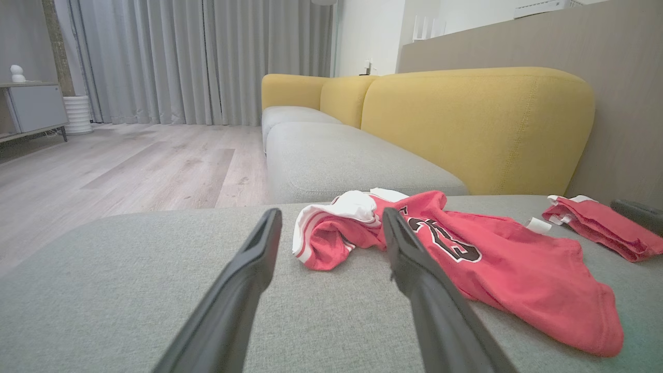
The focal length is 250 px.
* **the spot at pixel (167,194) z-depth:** 1.3 meters
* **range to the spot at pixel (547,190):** 0.7 meters
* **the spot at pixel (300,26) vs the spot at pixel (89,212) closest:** the spot at pixel (89,212)
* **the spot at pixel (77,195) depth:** 1.2 meters
